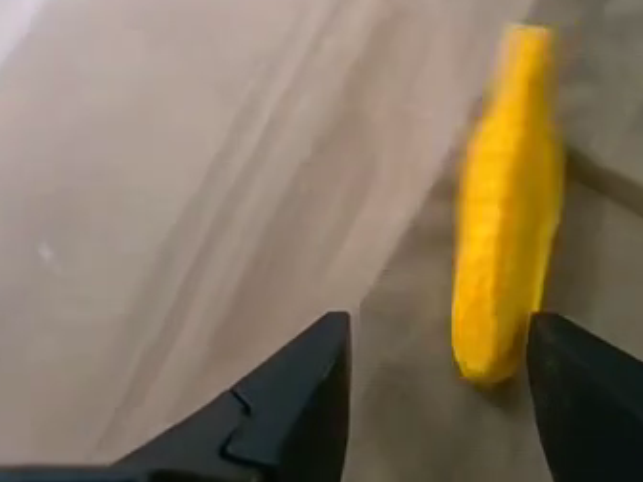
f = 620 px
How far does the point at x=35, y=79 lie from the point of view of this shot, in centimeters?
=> 12.7
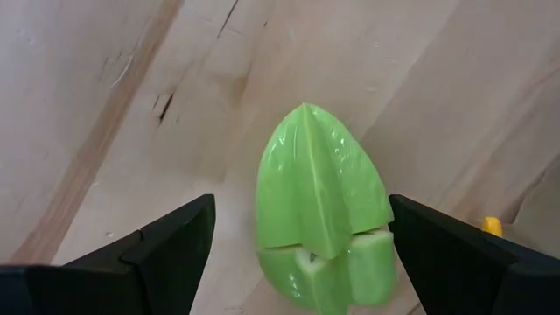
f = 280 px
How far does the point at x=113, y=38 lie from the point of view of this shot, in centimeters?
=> 9.9
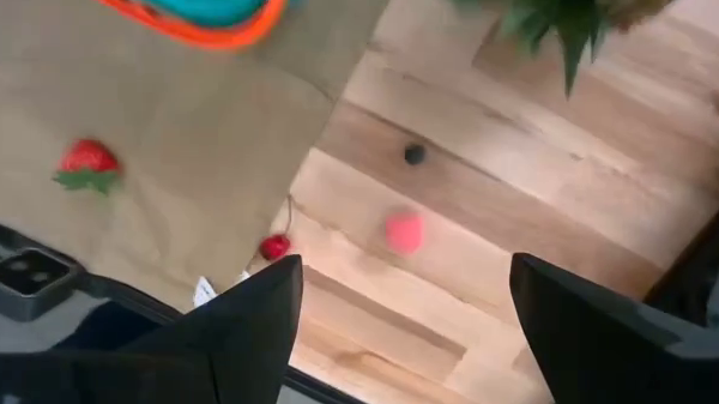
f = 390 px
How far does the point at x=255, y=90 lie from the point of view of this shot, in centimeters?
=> 28.0
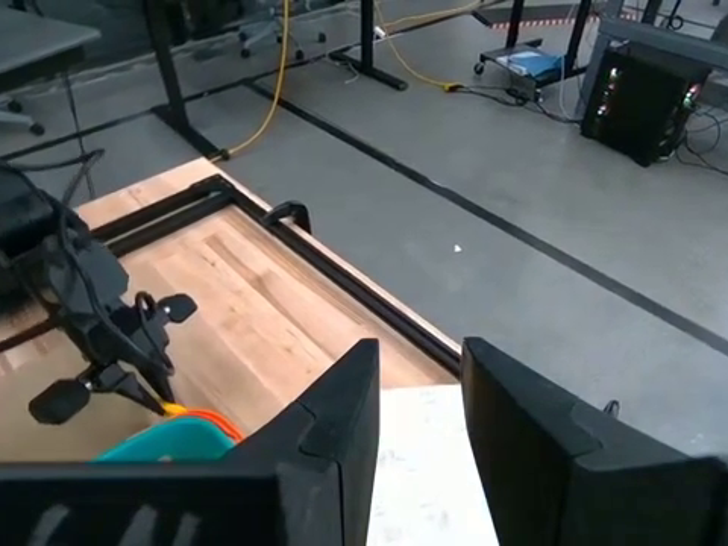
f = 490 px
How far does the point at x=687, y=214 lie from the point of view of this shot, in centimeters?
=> 248.1
